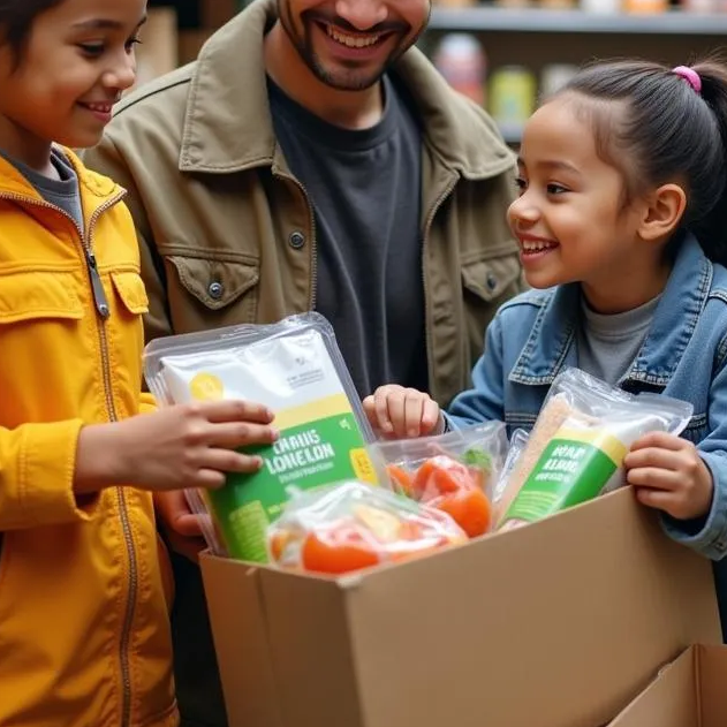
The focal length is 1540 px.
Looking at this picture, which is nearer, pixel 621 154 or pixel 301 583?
pixel 301 583

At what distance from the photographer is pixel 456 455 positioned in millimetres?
1463

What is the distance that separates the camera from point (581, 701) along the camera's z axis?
1276 mm

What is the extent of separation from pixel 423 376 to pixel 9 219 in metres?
0.82

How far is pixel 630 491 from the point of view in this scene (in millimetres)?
1294

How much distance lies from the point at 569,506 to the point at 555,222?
0.41m

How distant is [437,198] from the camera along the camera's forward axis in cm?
210

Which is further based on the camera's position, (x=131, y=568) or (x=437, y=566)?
(x=131, y=568)

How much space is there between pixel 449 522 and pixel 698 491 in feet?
0.74

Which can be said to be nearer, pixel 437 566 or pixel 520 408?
pixel 437 566

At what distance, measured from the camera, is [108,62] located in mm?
1423

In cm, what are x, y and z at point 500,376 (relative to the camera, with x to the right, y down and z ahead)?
(16, 1, 178)

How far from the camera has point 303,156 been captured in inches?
80.8

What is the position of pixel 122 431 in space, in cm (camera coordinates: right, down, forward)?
(-21, 6, 132)

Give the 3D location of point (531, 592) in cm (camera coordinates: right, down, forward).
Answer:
(13, 18, 122)

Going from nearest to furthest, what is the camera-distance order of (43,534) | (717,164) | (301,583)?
(301,583), (43,534), (717,164)

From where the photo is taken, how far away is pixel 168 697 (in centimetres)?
158

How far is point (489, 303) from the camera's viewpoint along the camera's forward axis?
7.16 ft

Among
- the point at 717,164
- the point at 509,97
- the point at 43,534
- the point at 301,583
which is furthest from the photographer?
the point at 509,97

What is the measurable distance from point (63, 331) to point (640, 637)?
23.4 inches

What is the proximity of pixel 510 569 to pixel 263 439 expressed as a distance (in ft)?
0.76

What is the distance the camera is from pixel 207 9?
13.8 feet

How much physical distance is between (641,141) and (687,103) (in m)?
0.09
